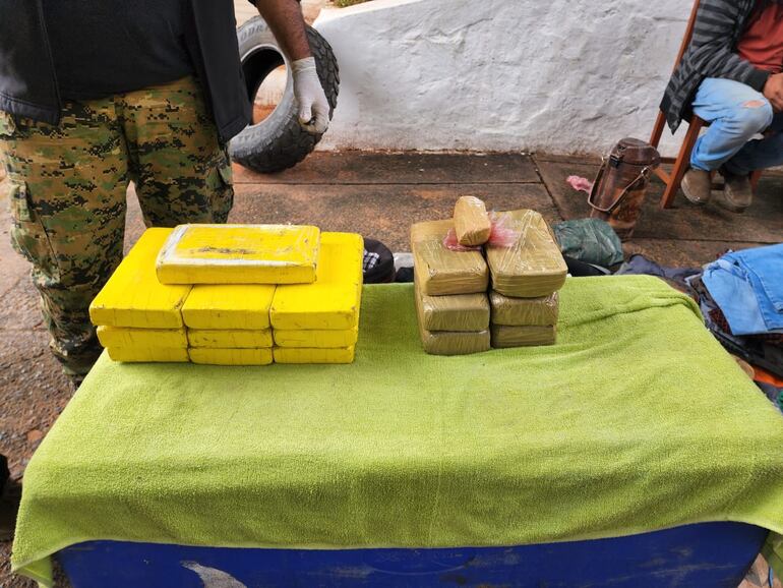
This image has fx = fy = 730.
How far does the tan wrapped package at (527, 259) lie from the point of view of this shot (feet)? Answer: 4.0 feet.
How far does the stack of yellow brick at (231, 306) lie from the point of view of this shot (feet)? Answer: 3.7 feet.
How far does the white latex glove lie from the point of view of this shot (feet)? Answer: 5.4 feet.
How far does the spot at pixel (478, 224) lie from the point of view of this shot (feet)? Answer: 4.1 feet.
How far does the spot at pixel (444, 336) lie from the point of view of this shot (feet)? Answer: 4.0 feet.
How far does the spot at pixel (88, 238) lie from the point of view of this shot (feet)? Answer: 4.5 feet.
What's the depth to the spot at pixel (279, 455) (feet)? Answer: 3.4 feet.
